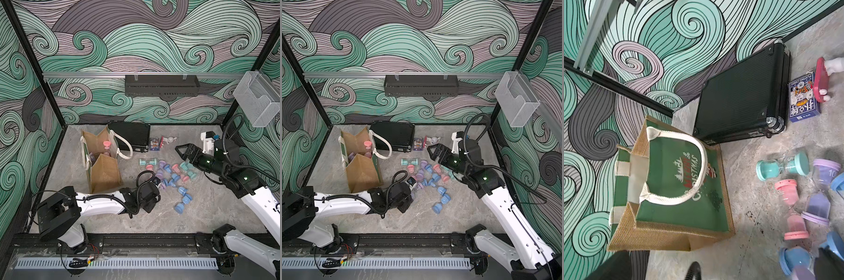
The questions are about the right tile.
1. Q: lateral offset of the bag @ 676,189 from the end effector's fingertips. A rough figure will do.
Left 9 centimetres.
2. What distance along the pointing axis separates the jaws from the bag @ 676,189? A rough figure will do.
27 centimetres.
